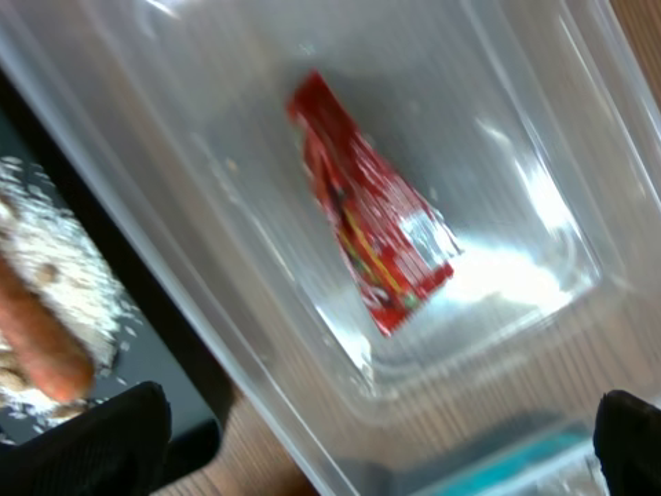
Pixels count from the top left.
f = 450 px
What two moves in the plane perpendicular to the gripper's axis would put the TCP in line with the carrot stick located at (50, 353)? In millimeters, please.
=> Left 195 millimeters, down 96 millimeters.
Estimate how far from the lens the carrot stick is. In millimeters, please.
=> Approximately 259 millimeters.
